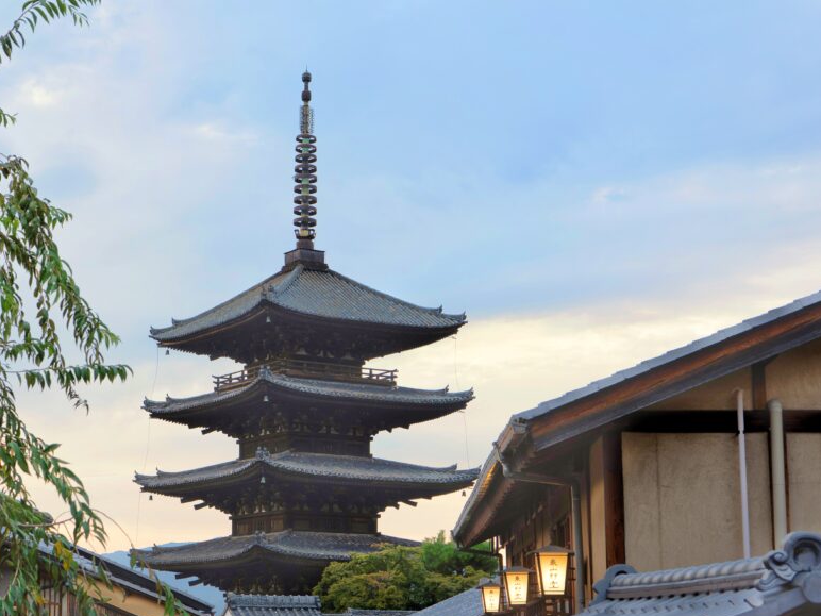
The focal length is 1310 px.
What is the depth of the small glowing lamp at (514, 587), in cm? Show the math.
Endpoints: (516, 568), (516, 606)
True span ~ 37.5 cm
Span in pixels = 606 - 568 = 38 px
Distance = focal length * true span / span in pixels = 1310 * 37.5 / 38 = 1292.8 cm
